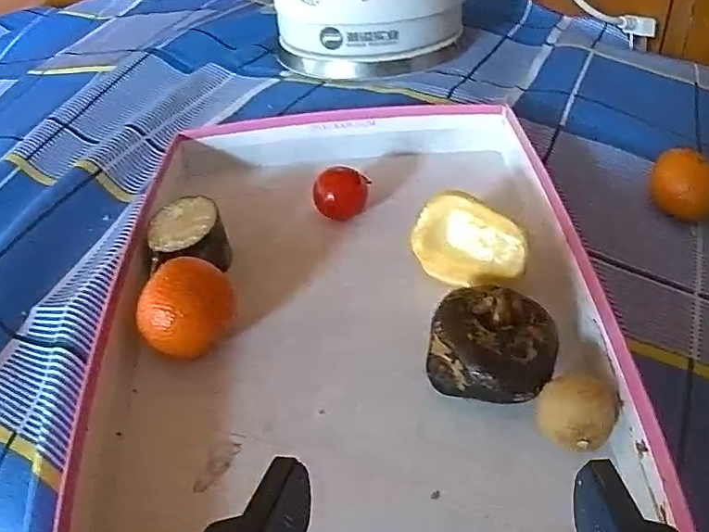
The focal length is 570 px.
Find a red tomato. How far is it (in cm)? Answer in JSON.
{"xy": [341, 191], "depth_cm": 26.0}
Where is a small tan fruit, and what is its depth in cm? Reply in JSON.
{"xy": [577, 410], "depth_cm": 18.1}
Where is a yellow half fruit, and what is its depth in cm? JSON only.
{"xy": [470, 237], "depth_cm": 22.5}
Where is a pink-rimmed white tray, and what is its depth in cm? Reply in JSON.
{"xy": [622, 367], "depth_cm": 18.9}
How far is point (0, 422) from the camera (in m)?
0.190
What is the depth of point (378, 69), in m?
0.385
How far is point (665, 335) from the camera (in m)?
0.237
